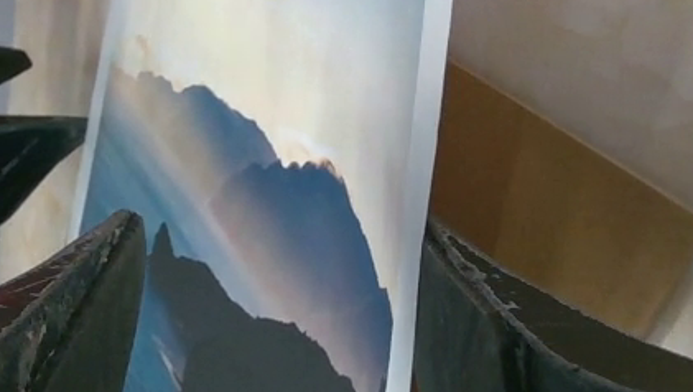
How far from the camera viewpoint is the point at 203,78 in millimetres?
290

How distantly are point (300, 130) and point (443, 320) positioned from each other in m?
0.131

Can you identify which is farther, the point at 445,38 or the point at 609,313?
the point at 445,38

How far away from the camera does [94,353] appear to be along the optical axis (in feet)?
0.357

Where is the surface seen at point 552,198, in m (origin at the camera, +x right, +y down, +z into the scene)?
(0.047, 0.000, 0.168)

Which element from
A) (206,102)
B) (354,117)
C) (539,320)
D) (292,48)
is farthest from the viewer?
(206,102)

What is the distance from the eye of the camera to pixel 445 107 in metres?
0.191

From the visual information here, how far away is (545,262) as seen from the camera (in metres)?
0.171

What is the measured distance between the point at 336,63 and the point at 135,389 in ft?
0.710

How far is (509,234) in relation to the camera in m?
0.179

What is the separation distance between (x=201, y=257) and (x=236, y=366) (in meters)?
0.048

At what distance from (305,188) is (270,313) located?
0.160ft

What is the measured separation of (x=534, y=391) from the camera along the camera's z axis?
0.075 metres

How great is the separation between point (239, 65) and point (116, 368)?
0.164 metres

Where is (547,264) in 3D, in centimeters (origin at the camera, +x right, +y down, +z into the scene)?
(4.6, 1.5, 17.1)

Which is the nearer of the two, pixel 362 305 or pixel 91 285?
pixel 91 285

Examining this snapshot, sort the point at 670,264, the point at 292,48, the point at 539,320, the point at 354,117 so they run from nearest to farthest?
the point at 539,320 → the point at 670,264 → the point at 354,117 → the point at 292,48

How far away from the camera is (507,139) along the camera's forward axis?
6.96 inches

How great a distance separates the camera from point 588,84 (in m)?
0.160

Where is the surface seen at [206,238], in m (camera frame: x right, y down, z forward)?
(-0.058, 0.017, 0.291)

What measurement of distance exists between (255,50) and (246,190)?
0.052 m

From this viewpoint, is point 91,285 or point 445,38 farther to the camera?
point 445,38

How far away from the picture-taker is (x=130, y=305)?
13.5 centimetres
